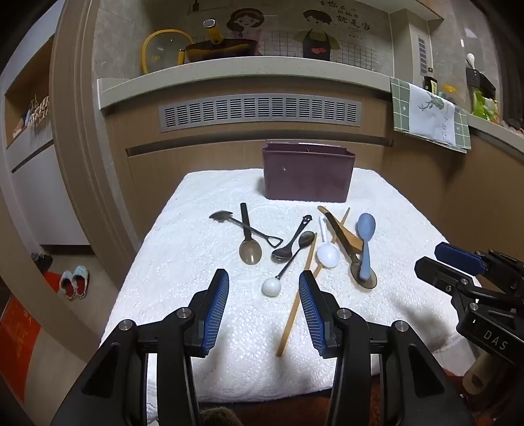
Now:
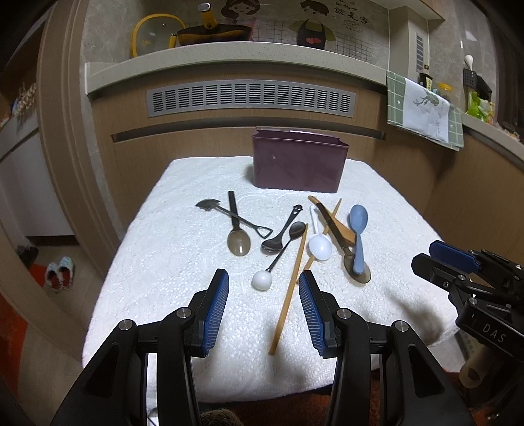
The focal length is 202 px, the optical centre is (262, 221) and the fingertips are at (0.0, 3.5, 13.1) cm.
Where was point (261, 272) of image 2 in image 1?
[270, 279]
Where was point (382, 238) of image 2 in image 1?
[390, 245]
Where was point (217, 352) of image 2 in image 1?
[226, 353]
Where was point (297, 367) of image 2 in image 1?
[303, 369]
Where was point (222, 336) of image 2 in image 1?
[232, 338]
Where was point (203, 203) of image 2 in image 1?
[216, 215]
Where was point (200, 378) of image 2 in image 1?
[210, 378]
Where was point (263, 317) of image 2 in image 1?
[272, 321]
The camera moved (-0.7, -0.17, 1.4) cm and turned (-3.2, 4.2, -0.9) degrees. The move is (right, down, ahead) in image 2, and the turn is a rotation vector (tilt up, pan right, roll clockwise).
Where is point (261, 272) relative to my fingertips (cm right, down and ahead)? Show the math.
Same point in image 1: (270, 279)
Lens distortion: small
With the camera's turn undone = (270, 279) rotated by (3.2, -4.2, 0.9) degrees = (254, 267)
Parallax in x = 254 − 261 = -7 px, too small to triangulate
Depth by eye ≈ 21.6 cm
Right of the camera ≈ -0.2 cm
Down from the camera ≈ 5.6 cm
From the fingertips = (right, down, depth) − fingertips = (-0.2, 5.6, 21.6) − (0.0, 3.5, 13.1) = (-0.2, 2.1, 8.5) cm
If I closed now, would that point be between the fingertips? no
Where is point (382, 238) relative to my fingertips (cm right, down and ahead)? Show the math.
Same point in image 1: (390, 245)
Lens distortion: too large to triangulate
Depth by eye ≈ 29.3 cm
Right of the camera ≈ 20.0 cm
Down from the camera ≈ 2.8 cm
From the fingertips = (right, down, depth) − fingertips = (20.0, 2.8, 29.3) − (0.0, 3.5, 13.1) = (20.0, -0.7, 16.2) cm
If I closed now, would that point be between the fingertips? no
